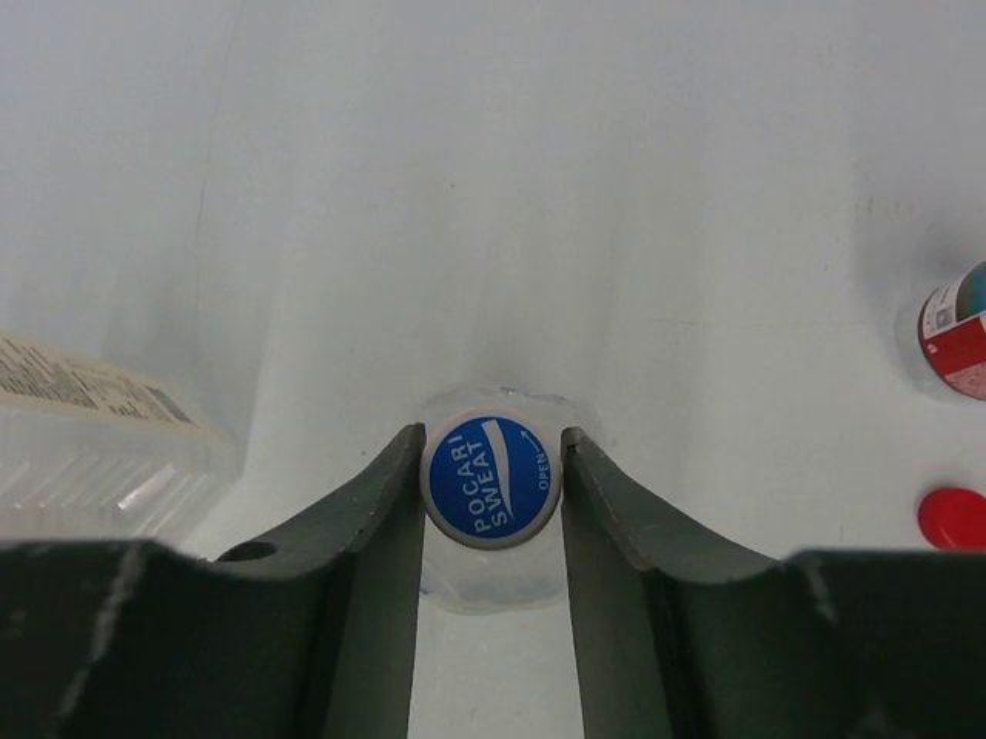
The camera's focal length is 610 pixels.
What is the camera-relative position of the blue-and-white printed label, in centimeters, with the axes x right, y up, z backward? Answer: (-0.2, -2.2, -12.1)
